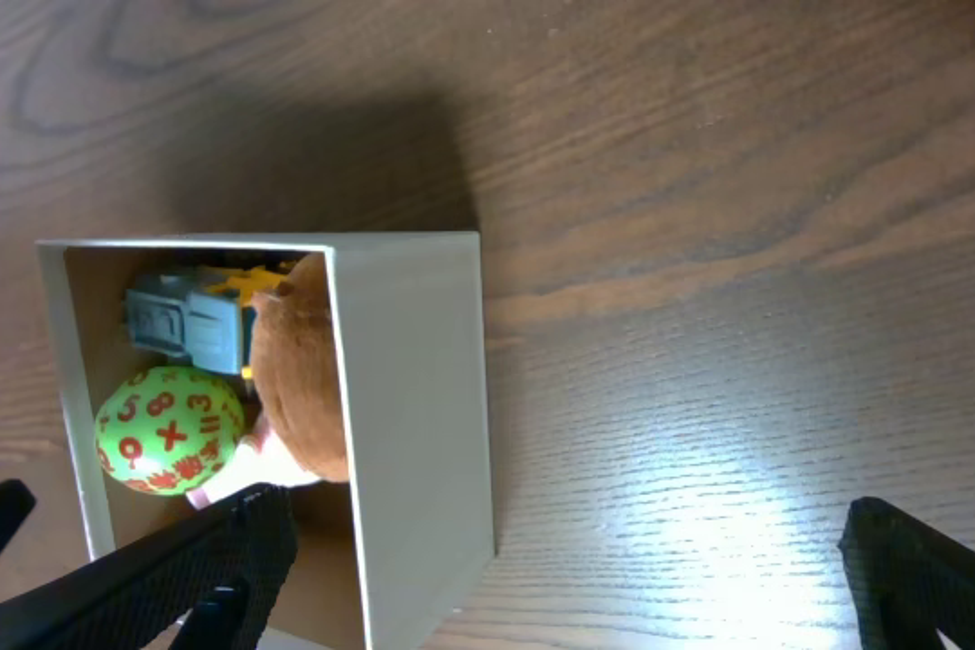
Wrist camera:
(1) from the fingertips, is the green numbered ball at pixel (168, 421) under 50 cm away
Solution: yes
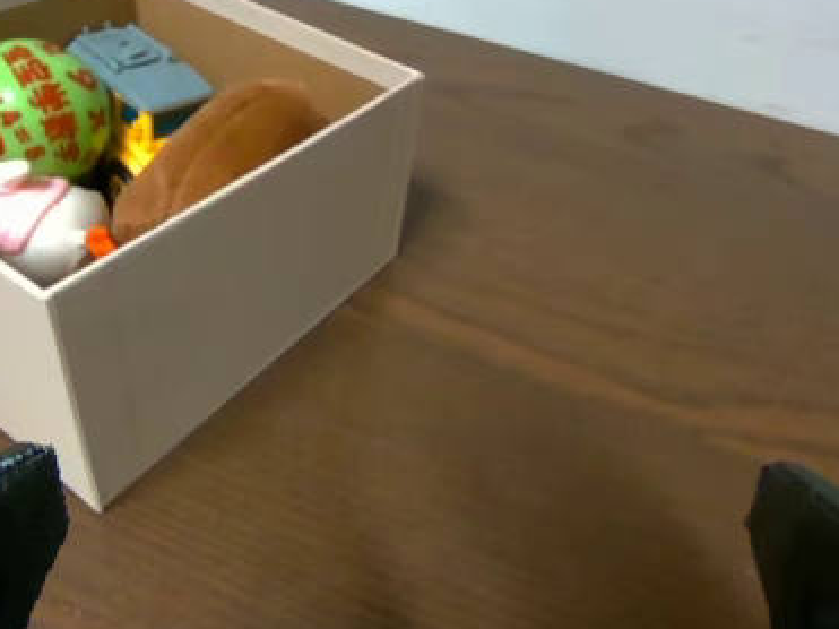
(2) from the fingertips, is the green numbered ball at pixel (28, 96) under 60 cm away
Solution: yes
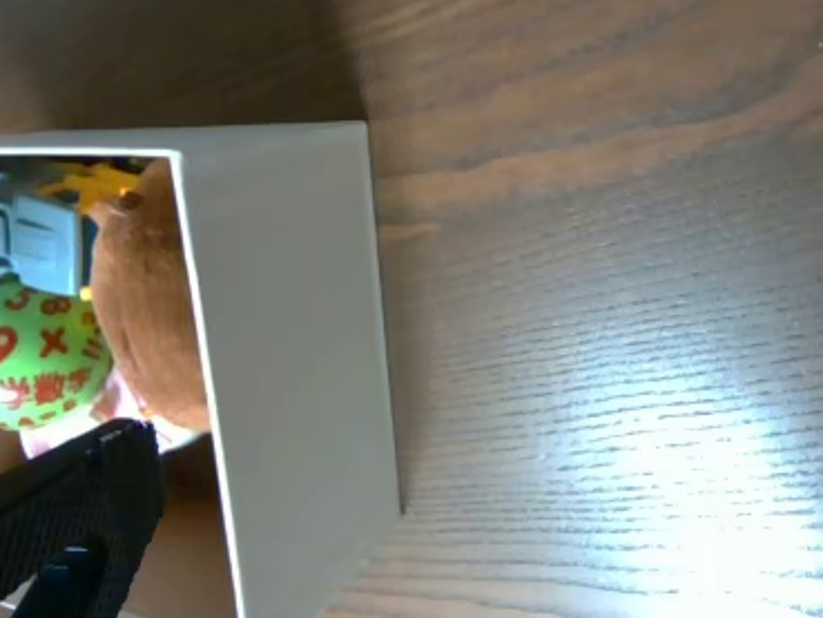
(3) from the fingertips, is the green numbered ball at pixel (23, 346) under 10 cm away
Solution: no
